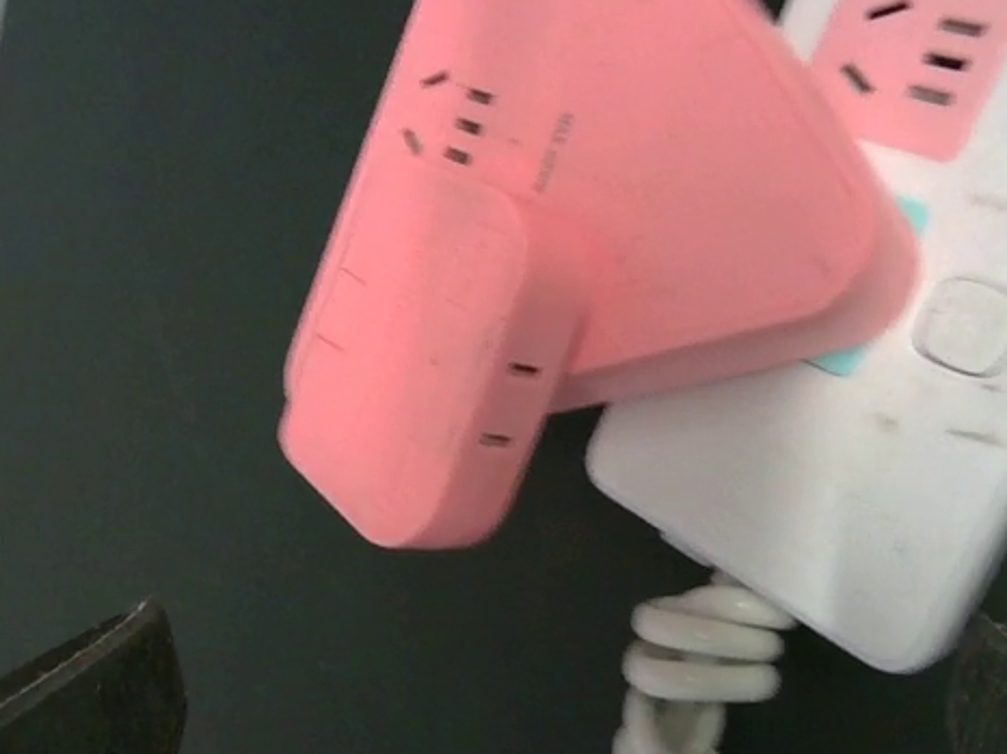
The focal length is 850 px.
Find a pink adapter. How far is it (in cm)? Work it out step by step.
Pixel: (614, 199)
Edge pixels: (294, 340), (775, 28)
Apparent span = sqrt((775 - 294)^2 + (340 - 28)^2) = 573 px
Actual span ≈ 10.9 cm
Depth = focal length * actual span / apparent span = 850 * 10.9 / 573 = 16.2 cm
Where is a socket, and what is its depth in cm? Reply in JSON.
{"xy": [921, 31], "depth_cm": 15.2}
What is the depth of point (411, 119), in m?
0.182
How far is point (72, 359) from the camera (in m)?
0.379
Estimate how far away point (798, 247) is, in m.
0.131
